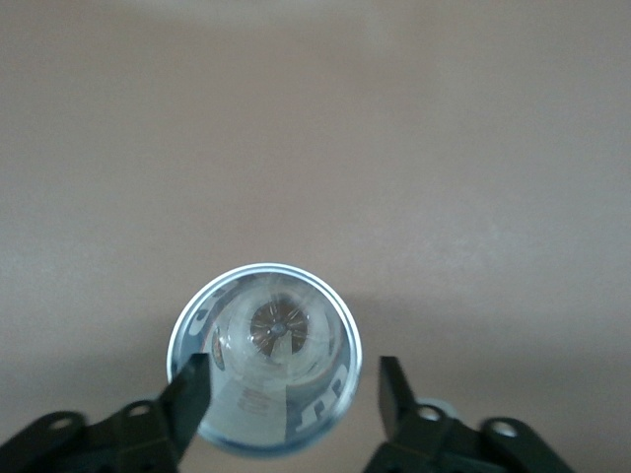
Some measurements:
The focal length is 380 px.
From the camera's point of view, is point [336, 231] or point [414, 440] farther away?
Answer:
point [336, 231]
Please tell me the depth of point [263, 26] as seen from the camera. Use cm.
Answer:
roughly 40.7cm
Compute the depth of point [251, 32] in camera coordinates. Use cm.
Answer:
roughly 40.4cm
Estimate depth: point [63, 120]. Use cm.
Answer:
roughly 36.8cm
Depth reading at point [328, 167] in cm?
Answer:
roughly 38.8cm
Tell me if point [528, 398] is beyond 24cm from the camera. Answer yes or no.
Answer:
yes
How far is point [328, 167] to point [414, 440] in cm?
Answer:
roughly 31.9cm
